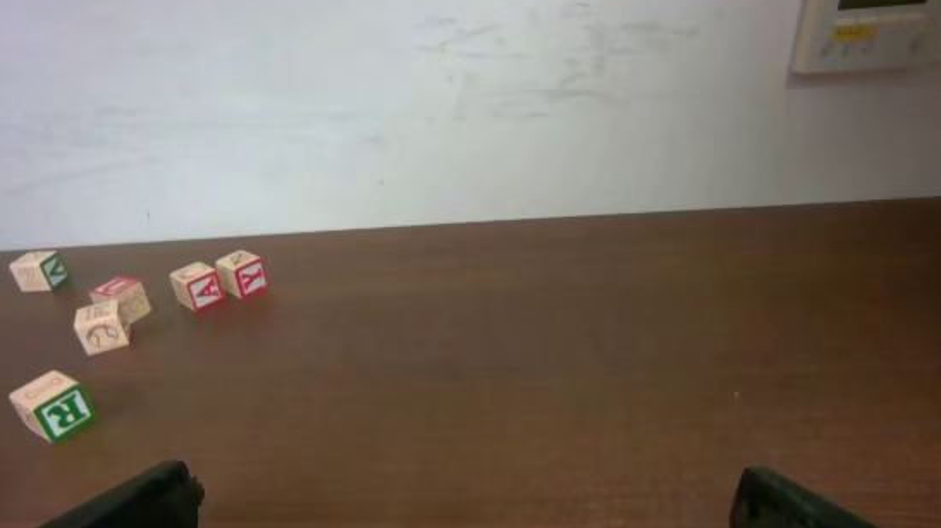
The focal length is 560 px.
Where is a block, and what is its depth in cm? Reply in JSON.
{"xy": [50, 401], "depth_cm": 34.8}
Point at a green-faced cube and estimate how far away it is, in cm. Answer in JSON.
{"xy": [40, 270], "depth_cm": 53.4}
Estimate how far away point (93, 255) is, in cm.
61.3
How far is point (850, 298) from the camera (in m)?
0.448
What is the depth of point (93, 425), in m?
0.368
